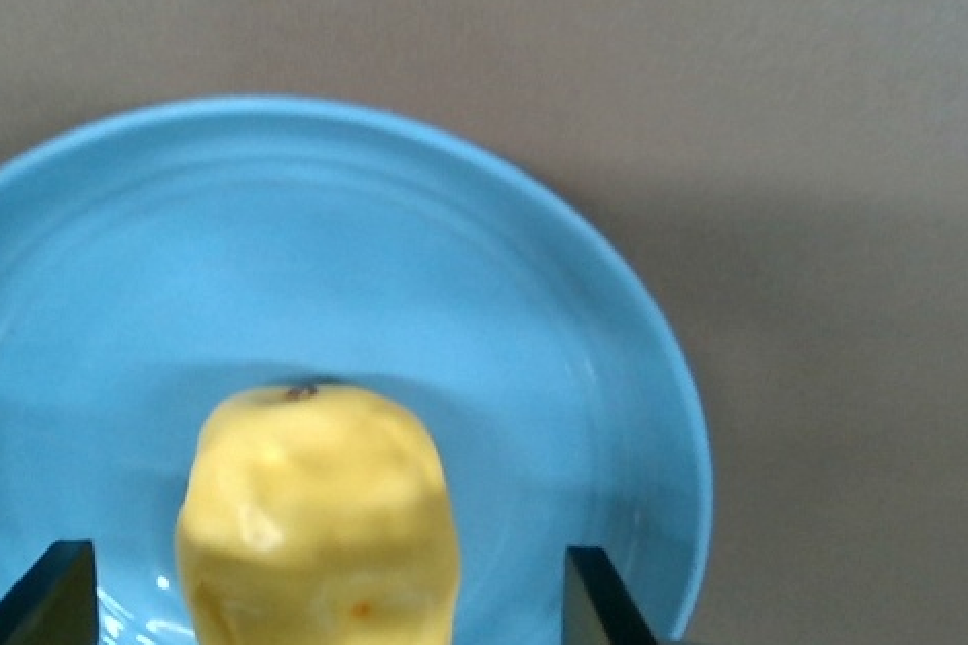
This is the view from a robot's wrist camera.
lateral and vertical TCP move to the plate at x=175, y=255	left by 1.5 in, then up by 2.4 in
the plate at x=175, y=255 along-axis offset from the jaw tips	1.1 in
